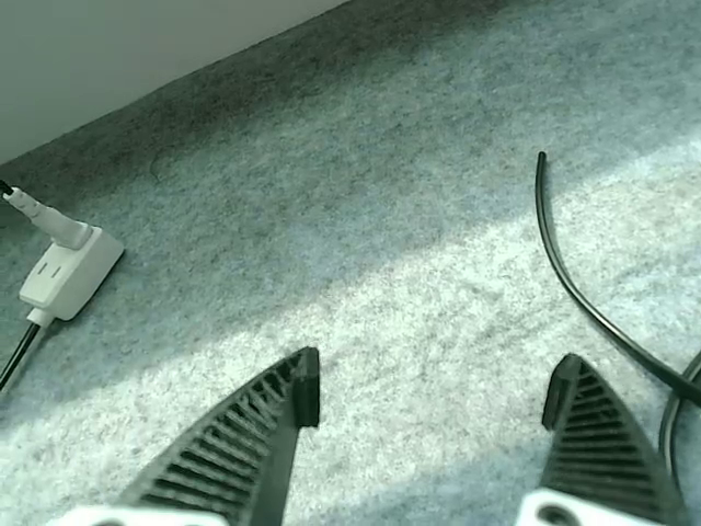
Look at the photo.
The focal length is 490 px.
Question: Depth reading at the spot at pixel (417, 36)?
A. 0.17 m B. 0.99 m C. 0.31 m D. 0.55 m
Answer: C.

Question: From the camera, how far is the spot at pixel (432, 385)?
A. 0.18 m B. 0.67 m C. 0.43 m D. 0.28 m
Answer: A.

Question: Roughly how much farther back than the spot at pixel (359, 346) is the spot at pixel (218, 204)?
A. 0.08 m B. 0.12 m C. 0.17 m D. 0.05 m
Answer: A.

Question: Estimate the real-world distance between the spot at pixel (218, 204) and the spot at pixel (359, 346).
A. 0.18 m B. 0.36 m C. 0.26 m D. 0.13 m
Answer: D.

